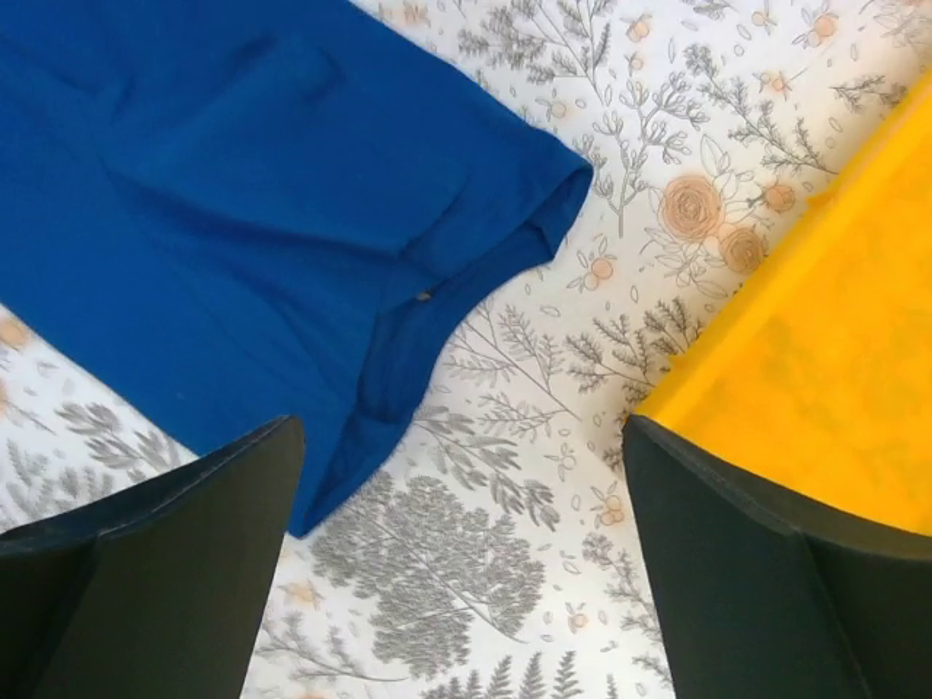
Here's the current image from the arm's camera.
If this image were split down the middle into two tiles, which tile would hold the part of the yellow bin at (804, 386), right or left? Right.
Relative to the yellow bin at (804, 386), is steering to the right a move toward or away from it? Toward.
